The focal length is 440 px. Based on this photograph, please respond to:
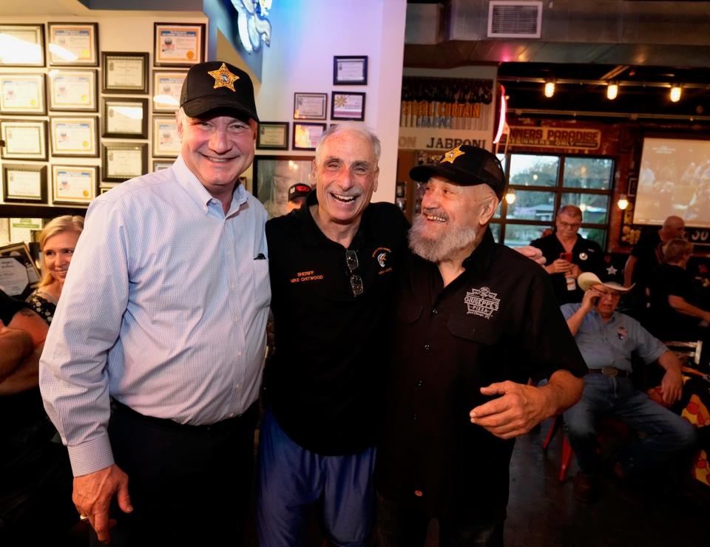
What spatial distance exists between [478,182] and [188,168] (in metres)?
1.04

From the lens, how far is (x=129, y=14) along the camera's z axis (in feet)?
10.2

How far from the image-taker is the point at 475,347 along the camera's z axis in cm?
150

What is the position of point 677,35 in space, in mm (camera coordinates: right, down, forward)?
(3666, -2706, 4961)

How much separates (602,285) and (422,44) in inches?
148

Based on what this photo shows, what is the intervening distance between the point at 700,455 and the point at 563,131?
9428 mm

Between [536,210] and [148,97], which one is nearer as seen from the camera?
[148,97]

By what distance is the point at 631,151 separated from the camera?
34.7ft

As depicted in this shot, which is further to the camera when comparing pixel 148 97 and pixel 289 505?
pixel 148 97

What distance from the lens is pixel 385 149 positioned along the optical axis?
4.24 metres

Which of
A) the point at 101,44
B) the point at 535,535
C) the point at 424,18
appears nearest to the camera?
the point at 535,535

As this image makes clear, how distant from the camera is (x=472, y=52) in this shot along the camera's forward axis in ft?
18.1

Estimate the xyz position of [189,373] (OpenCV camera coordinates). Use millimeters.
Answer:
(-518, 314, 1366)

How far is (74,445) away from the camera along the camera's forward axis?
125cm

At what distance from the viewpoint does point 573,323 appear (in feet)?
10.9

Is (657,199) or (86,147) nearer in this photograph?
(86,147)

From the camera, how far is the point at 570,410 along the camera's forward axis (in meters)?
3.12

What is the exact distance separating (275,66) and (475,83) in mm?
3285

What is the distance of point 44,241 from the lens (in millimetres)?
2377

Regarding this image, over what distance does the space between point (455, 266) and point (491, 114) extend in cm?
561

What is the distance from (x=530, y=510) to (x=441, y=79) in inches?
228

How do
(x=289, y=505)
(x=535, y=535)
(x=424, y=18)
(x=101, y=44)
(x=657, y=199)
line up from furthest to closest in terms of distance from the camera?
(x=657, y=199)
(x=424, y=18)
(x=101, y=44)
(x=535, y=535)
(x=289, y=505)

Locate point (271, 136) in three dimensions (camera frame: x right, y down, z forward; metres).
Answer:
(-0.90, -1.48, 4.70)
